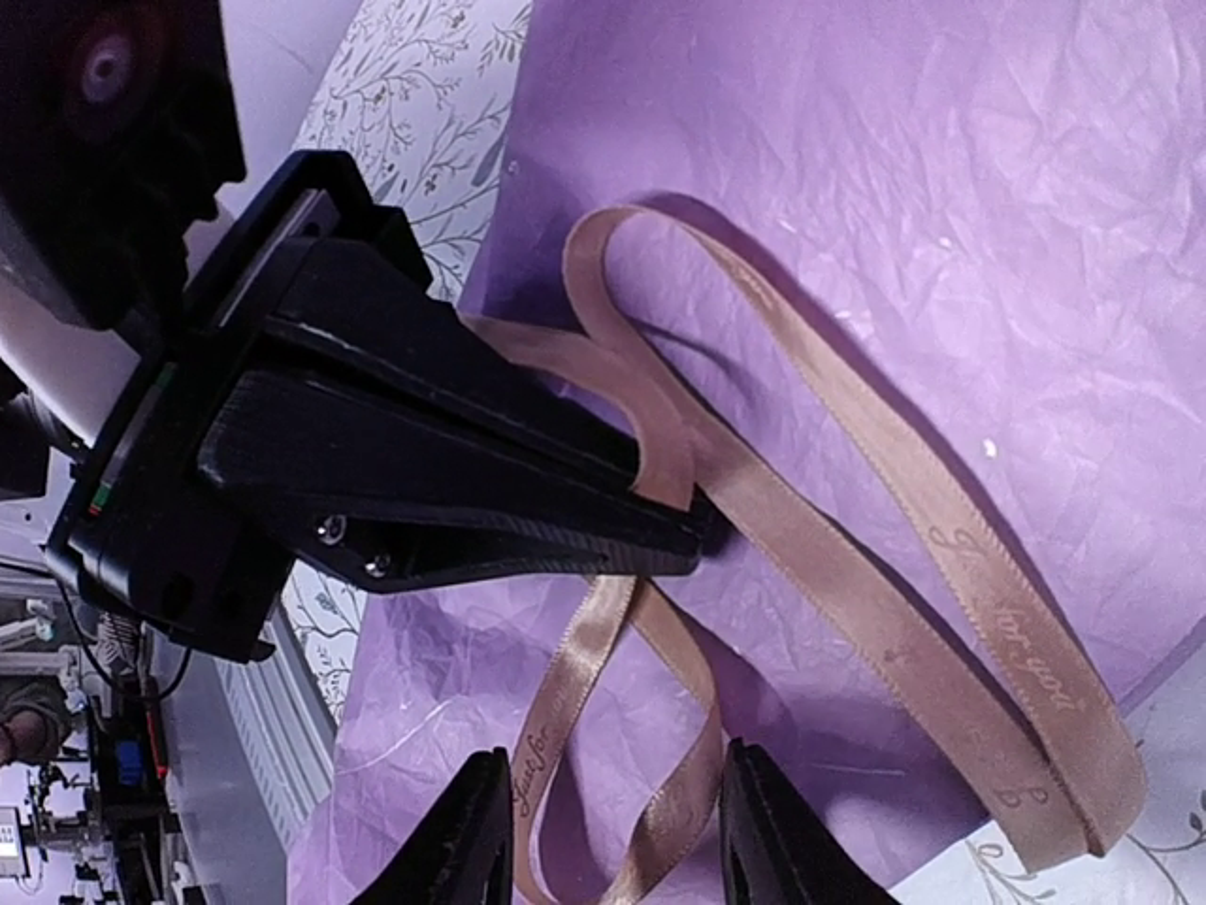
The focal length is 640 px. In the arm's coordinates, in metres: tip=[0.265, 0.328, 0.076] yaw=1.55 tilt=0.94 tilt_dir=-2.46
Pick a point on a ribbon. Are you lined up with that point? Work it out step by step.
Ribbon: pixel (871, 608)
Where the gripper would land if lowered vertically: (686, 752)
Gap right in the image ≈ 0.036 m
Gap up in the image ≈ 0.026 m
Image right, in the arm's axes = (cos(yaw), sin(yaw)) = (cos(1.55), sin(1.55)) = (0.021, 1.000)
Image up, in the arm's axes = (-sin(yaw), cos(yaw)) = (-1.000, 0.021)
Move = gap right * image right + gap up * image up = 0.036 * (0.021, 1.000) + 0.026 * (-1.000, 0.021) = (-0.025, 0.037) m
New position = tip + move = (0.265, 0.328) + (-0.025, 0.037) = (0.240, 0.365) m
Distance to move = sqrt((-0.025)^2 + 0.037^2) = 0.045 m
Lined up (within 0.02 m)? 0.045 >= 0.02, so no
